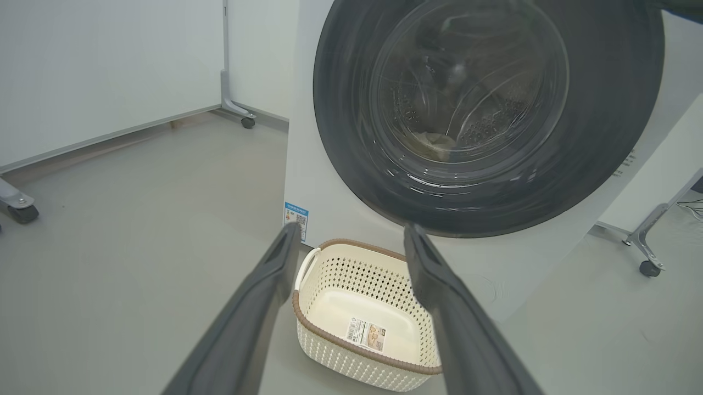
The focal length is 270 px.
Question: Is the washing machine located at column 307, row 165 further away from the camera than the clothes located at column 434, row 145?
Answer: yes

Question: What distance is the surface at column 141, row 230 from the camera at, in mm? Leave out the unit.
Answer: 668

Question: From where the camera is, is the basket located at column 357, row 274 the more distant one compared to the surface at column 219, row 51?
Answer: no

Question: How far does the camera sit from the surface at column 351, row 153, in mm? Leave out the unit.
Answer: 492

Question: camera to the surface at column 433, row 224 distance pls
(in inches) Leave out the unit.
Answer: 19.3

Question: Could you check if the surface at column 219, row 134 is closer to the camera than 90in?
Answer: yes

